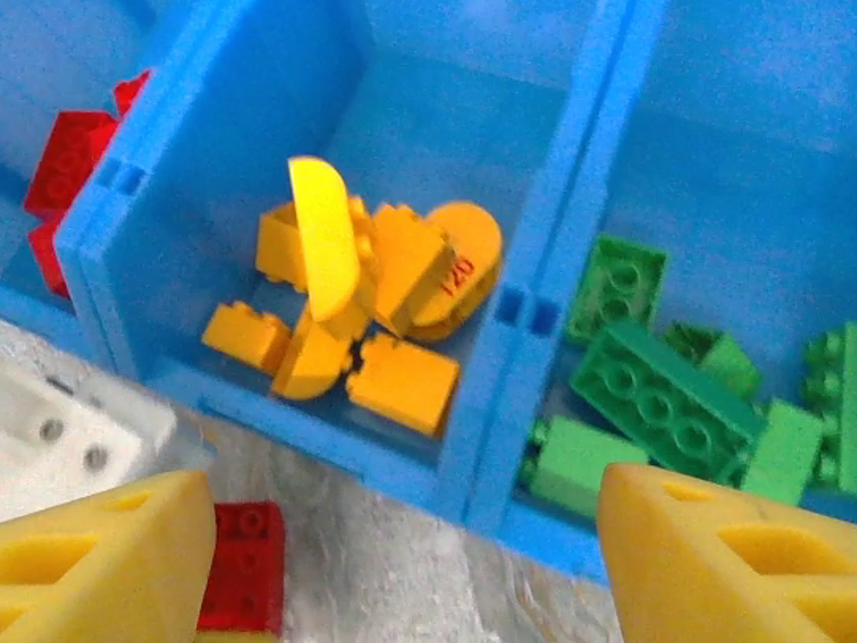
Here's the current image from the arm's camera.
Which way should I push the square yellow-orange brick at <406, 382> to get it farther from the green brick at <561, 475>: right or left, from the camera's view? left
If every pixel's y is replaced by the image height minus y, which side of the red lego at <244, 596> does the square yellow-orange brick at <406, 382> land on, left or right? right
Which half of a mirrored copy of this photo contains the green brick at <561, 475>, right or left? left
